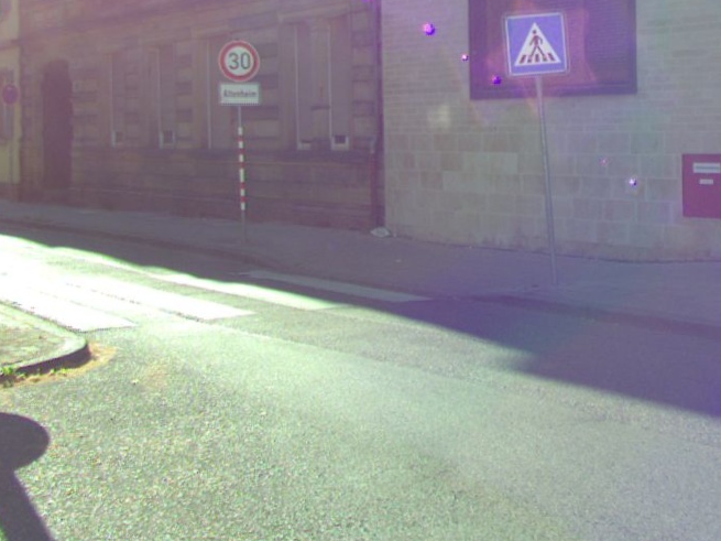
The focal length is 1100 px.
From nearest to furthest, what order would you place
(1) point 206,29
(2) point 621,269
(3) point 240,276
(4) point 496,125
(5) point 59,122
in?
(2) point 621,269
(3) point 240,276
(4) point 496,125
(1) point 206,29
(5) point 59,122

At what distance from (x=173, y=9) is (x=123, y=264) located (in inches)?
388

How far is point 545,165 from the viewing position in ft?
46.1

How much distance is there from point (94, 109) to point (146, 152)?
370 cm

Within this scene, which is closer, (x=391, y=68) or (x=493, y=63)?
(x=493, y=63)

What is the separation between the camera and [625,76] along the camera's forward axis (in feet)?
43.2

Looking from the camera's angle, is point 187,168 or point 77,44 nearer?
point 187,168

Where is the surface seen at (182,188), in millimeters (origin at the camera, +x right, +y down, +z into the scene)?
(-3534, -1643, 23263)

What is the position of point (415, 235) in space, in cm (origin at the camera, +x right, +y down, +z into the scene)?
(83, -50, 1637)

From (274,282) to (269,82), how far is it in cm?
801

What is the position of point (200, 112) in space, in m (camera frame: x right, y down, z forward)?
(-3.12, -3.09, 22.67)

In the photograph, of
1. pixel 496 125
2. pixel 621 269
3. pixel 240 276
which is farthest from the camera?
pixel 496 125

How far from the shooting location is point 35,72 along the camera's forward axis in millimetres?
30834

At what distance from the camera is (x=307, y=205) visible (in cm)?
1892

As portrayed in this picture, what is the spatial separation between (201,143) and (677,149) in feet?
40.9

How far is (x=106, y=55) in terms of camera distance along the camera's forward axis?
26886 millimetres

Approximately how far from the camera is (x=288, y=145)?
773 inches

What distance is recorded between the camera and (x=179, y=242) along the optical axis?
1773 centimetres

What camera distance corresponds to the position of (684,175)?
12.3 meters

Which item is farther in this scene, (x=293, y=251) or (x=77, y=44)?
(x=77, y=44)

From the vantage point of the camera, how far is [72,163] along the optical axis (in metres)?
28.4

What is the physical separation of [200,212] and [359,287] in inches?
441

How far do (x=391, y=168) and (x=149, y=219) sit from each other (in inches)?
274
